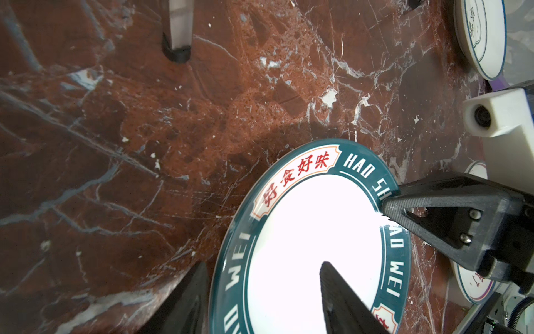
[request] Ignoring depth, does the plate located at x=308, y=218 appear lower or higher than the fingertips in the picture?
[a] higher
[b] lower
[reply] a
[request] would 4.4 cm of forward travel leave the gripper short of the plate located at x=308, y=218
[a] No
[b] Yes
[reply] b
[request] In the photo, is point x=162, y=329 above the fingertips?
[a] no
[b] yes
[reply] a
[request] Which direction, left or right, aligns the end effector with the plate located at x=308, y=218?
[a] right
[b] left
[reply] a
